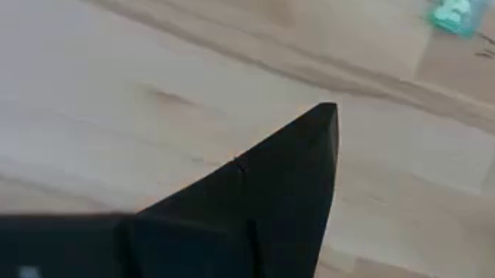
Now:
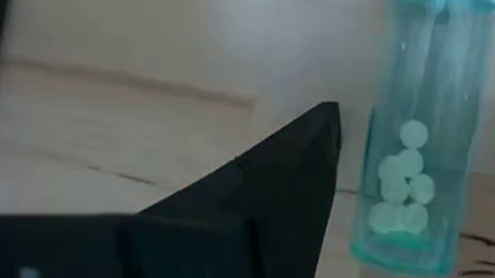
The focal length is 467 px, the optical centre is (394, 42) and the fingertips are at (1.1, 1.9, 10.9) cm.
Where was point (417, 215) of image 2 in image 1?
[457, 16]
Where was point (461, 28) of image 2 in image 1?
out of view
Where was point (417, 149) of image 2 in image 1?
out of view
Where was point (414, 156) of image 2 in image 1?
out of view
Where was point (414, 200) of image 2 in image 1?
[457, 11]
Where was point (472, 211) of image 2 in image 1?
[485, 25]
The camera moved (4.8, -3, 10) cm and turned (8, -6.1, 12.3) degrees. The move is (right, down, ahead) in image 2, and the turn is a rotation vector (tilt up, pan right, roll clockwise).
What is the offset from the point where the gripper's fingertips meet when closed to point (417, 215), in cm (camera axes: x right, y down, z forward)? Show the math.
In image 1: (457, 16)
Lens distortion: small
Without the rotation = (457, 16) rotated by (-8, 6.1, -12.3) degrees = (508, 62)
Disparity in y = 62 - 215 = -153 px
Pixels from centre = 62 - 42 = 20 px
Depth = (focal length * move down - pixels from centre * move ahead) / disparity = (467 * (-3) - 20 * 10) / (-153) = (-1401 - 200) / (-153) = -1601 / (-153) = 10.5 cm
Right of the camera = (x - centre x) * depth / focal length = (417 - 394) * 10.5 / 467 = 0.5 cm
Down from the camera = (y - centre y) * depth / focal length = (215 - 42) * 10.5 / 467 = 3.9 cm
Offset = (right, down, depth) - fingertips = (0.5, 3.9, 10.5) - (1.1, 1.9, 10.9) = (-0.6, 2.0, -0.4) cm
Between the fingers? maybe
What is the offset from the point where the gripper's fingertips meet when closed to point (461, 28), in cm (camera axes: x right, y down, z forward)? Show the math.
In image 1: out of view, so can't triangulate
Depth ~ 10.5 cm
Right of the camera = (x - centre x) * depth / focal length = (461 - 394) * 10.5 / 467 = 1.5 cm
Down from the camera = (y - centre y) * depth / focal length = (28 - 42) * 10.5 / 467 = -0.3 cm
Offset = (right, down, depth) - fingertips = (1.5, -0.3, 10.5) - (1.1, 1.9, 10.9) = (0.4, -2.2, -0.4) cm
Between the fingers? no
